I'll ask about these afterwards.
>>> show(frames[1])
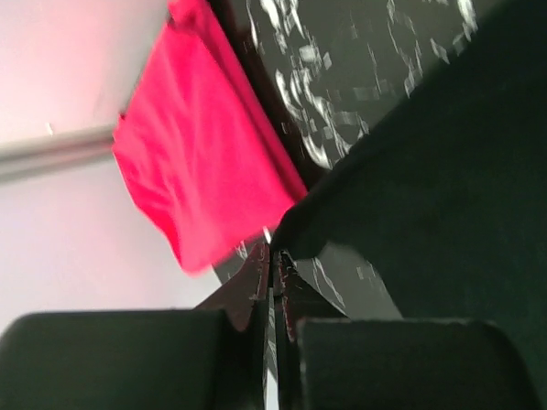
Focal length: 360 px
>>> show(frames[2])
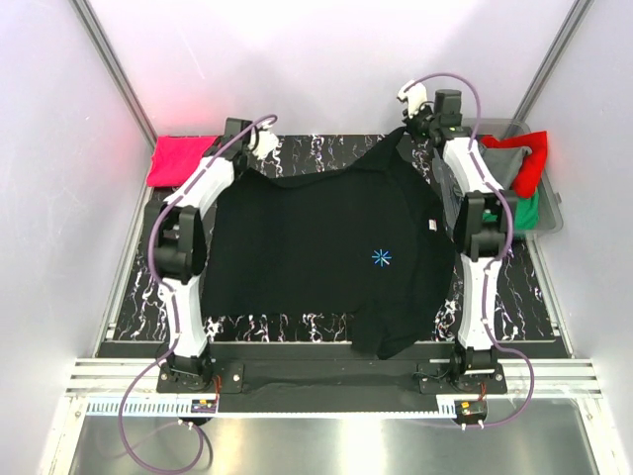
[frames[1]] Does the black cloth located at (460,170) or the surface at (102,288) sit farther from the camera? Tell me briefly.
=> The surface at (102,288) is deeper.
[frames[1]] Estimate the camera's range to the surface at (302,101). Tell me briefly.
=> Close to 26.8 centimeters.
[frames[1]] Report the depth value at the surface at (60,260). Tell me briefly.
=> Roughly 38.7 centimeters.
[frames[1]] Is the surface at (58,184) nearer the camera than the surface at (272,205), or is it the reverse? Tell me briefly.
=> The surface at (272,205) is closer.
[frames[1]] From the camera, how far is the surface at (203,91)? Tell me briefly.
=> Estimated at 29.6 centimeters.
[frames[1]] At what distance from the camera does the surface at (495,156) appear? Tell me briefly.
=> Around 18.8 centimeters.
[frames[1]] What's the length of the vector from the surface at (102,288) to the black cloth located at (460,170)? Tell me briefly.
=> Around 37.6 centimeters, point to point.
